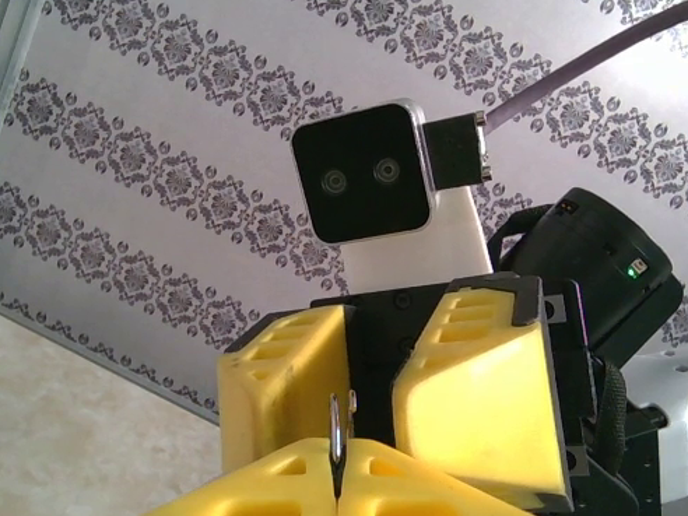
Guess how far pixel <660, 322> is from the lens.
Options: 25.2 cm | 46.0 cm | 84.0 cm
25.2 cm
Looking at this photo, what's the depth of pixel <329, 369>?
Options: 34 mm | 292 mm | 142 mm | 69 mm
142 mm
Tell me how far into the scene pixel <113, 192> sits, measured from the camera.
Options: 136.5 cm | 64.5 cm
64.5 cm
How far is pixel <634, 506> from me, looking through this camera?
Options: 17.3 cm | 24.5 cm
24.5 cm
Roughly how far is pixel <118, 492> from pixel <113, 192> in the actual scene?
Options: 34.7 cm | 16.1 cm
34.7 cm
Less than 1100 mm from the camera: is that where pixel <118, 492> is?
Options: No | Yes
Yes
